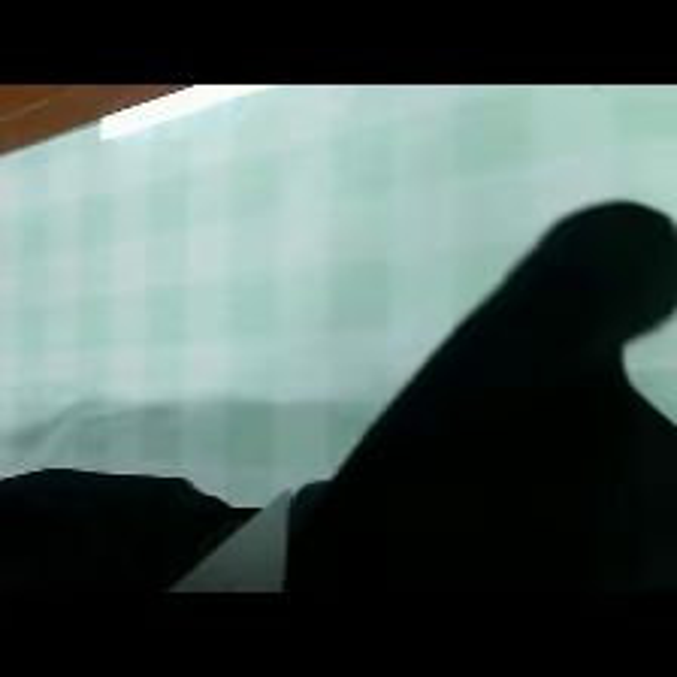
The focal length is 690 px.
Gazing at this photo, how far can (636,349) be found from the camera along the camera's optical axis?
12.48 inches

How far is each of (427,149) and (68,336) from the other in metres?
0.323

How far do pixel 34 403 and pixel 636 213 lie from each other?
464 mm

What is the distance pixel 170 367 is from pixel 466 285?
0.721ft

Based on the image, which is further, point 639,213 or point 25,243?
point 25,243

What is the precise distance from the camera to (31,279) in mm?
589

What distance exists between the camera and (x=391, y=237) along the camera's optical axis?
0.393 meters

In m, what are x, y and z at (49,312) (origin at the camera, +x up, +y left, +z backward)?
(0.052, 0.201, -0.572)

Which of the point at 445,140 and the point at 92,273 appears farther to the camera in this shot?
the point at 92,273

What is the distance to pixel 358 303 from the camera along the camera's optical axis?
1.318ft

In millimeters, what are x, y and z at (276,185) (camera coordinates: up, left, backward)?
(121, 11, -441)

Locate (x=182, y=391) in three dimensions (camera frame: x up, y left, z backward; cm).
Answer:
(-1.1, 7.7, -47.9)

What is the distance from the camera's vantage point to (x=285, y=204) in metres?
0.437

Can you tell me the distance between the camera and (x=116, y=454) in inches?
20.29

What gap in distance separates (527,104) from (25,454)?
0.459m

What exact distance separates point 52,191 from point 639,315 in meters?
0.460

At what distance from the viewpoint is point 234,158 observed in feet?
1.519

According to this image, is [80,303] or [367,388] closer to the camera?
[367,388]

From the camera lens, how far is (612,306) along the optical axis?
0.318m

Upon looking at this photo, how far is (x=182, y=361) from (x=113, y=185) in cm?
15.8

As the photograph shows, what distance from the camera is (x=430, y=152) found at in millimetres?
382
